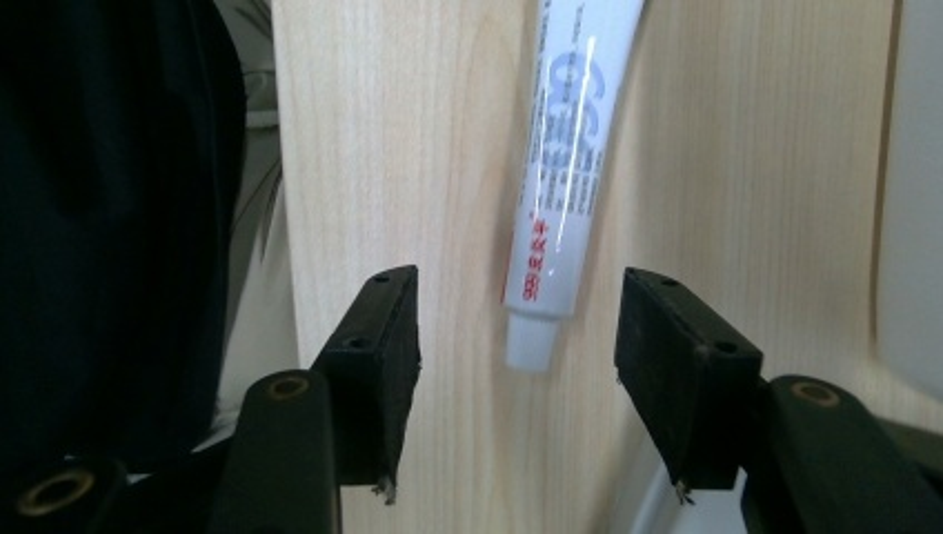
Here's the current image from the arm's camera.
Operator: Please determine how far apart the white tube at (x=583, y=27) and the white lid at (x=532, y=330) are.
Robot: 87mm
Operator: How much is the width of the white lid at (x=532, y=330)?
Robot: 14mm
